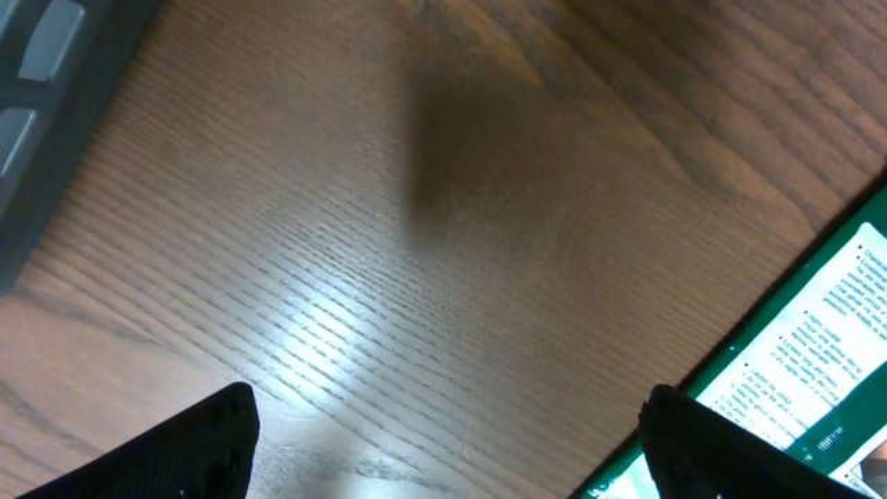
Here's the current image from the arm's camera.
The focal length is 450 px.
**Question:** How far is the green pack at (818, 362) from the end of the gripper fingers? No need to be exact.
**Answer:** 19 cm.

